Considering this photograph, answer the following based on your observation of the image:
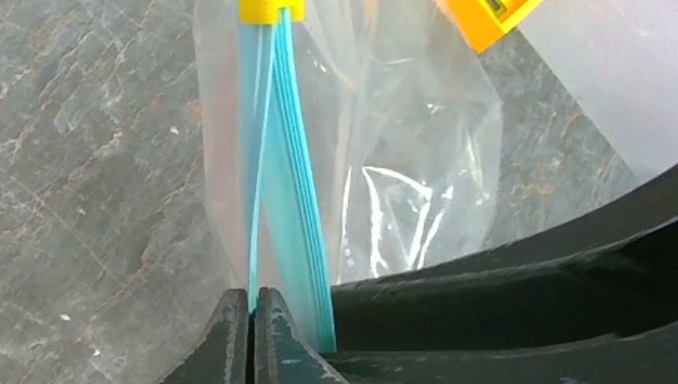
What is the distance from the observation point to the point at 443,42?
46.6 centimetres

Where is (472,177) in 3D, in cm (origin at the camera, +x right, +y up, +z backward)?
(8.6, 0.9, -44.1)

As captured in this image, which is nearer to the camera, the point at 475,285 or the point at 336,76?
the point at 475,285

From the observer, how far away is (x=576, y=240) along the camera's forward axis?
0.458ft

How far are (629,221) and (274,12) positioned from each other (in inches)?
3.15

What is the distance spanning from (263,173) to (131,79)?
0.919 ft

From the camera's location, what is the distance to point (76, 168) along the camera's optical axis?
1.112 feet

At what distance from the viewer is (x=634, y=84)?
541 millimetres

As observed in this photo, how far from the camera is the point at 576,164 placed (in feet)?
1.68

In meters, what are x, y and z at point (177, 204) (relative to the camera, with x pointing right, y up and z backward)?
(-0.092, -0.007, -0.359)

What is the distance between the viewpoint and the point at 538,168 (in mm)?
491

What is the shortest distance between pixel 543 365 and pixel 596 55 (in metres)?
0.47

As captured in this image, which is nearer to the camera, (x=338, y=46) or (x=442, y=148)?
(x=338, y=46)

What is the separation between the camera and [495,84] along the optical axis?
0.50 metres

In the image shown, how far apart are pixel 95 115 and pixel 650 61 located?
41.4cm

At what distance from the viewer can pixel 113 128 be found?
355 millimetres

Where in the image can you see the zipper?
[277,164]

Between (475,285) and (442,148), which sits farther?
(442,148)
